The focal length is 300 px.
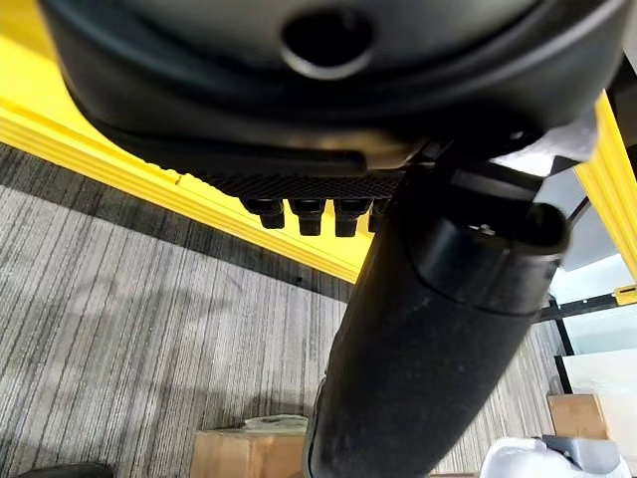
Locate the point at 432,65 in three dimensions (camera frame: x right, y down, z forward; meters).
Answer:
(0.017, -0.031, 0.049)

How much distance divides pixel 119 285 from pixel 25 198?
174 millimetres

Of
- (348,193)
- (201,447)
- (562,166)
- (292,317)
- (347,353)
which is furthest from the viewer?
(292,317)

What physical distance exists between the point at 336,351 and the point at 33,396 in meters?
0.488

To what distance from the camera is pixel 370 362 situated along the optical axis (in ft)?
0.252

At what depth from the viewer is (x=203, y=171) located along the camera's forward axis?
0.237ft

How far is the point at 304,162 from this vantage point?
0.066 metres

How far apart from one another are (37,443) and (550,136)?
1.838ft

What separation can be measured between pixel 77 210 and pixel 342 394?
22.02 inches

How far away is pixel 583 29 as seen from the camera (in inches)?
1.82

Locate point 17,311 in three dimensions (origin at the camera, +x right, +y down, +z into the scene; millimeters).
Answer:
(-406, 76, 386)

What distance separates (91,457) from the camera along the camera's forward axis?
385 mm

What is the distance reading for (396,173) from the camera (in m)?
0.079

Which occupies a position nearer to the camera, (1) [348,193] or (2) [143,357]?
(1) [348,193]

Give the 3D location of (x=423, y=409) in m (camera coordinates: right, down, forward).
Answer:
(0.024, 0.040, 0.076)

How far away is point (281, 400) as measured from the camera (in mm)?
590

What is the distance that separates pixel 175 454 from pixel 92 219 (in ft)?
1.261

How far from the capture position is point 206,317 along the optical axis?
0.540m

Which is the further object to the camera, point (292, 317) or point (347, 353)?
point (292, 317)

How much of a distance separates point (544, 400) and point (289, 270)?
1.478 m

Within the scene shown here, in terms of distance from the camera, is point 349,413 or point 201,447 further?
point 201,447

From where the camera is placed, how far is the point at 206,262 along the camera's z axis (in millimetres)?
579

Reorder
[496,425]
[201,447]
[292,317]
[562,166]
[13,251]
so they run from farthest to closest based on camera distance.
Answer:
[496,425]
[292,317]
[201,447]
[13,251]
[562,166]
